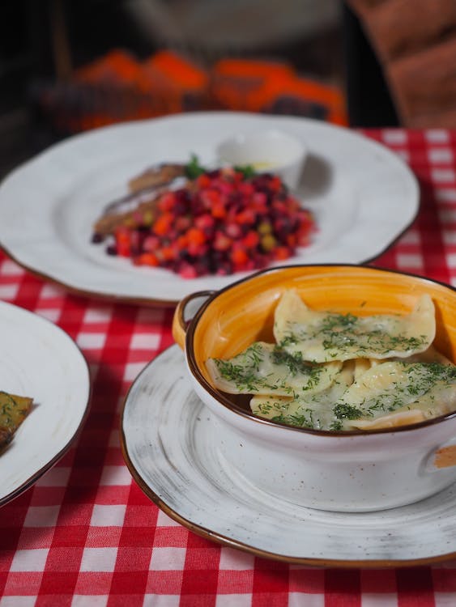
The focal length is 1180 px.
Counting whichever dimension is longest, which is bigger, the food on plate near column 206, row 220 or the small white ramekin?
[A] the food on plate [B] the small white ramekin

A

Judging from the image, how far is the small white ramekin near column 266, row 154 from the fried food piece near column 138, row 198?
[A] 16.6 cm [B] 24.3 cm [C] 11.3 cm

C

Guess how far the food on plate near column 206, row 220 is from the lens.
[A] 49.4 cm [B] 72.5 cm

B

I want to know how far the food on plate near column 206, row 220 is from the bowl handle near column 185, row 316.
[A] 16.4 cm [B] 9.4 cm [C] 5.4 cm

A

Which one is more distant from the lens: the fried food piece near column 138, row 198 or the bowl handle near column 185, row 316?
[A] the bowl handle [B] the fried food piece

B

